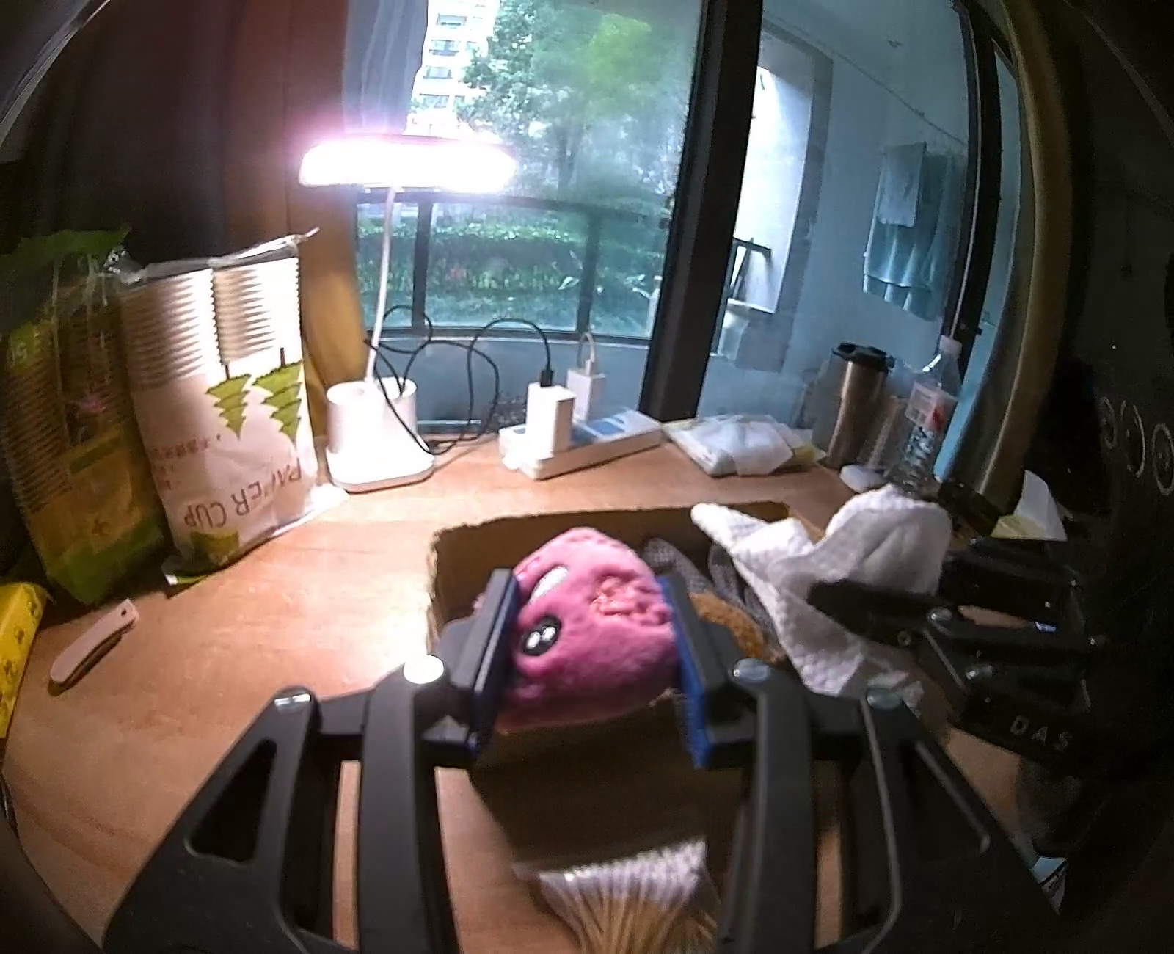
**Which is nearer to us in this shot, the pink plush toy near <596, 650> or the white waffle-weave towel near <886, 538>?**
The pink plush toy.

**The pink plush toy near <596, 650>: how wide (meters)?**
0.036 m.

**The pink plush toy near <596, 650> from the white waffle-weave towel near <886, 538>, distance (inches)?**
3.9 in.

